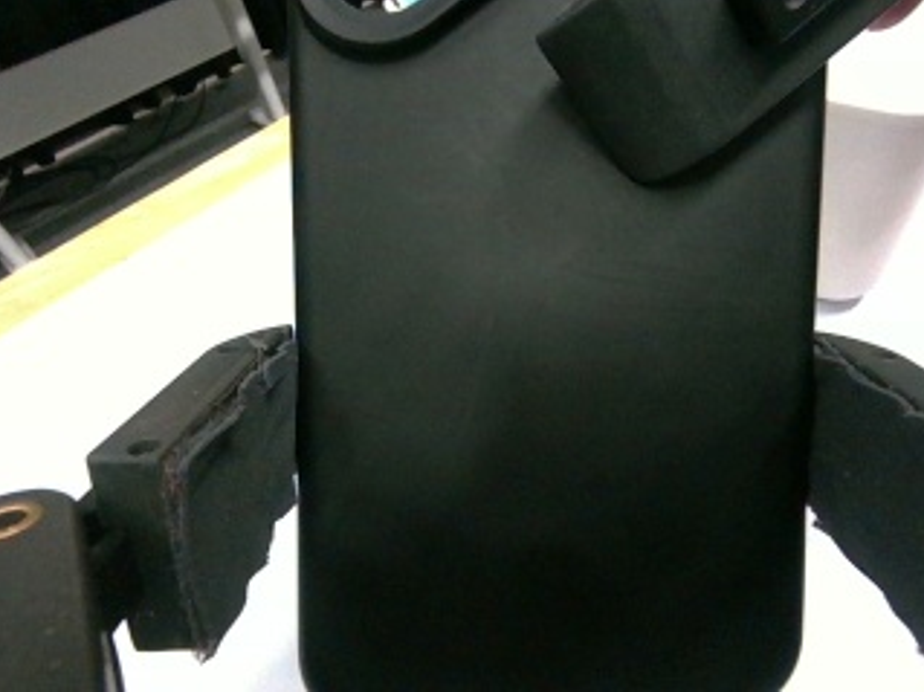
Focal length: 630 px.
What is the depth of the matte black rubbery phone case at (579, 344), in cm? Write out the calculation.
Actual size ~ 6.8 cm
Edges: (302, 344), (809, 344)
Size in the image = 809 - 302 = 507 px
Depth = focal length * actual size / size in the image = 630 * 6.8 / 507 = 8.4 cm
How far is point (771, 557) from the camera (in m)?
0.085
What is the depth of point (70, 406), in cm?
29.6
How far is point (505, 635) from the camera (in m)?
0.088
